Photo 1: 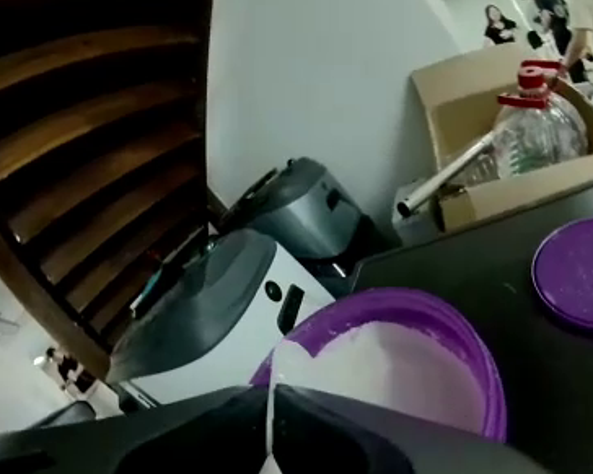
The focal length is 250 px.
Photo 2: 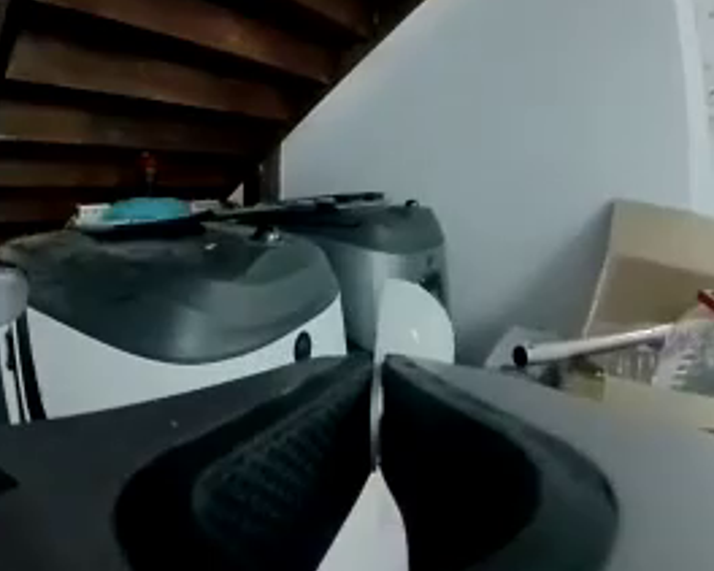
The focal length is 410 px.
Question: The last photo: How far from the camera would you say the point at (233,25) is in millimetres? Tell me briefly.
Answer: Somewhere near 1119 millimetres.

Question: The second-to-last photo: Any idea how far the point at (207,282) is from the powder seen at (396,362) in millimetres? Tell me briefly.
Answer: Around 380 millimetres.

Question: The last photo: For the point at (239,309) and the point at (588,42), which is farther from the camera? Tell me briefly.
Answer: That's the point at (588,42).

